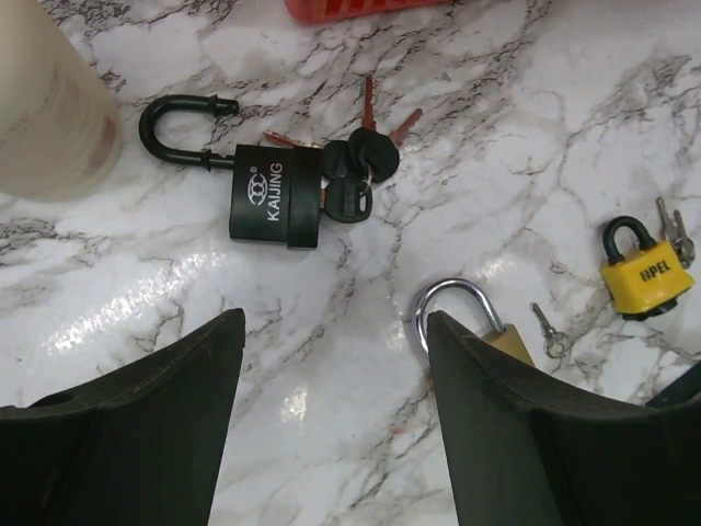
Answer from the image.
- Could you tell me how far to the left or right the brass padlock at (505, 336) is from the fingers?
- right by 10.3 cm
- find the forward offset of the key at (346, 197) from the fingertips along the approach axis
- roughly 10.8 cm
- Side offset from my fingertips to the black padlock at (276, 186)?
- left by 3.5 cm
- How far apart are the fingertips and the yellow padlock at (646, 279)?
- roughly 24.3 cm
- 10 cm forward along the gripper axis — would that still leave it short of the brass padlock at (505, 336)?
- no
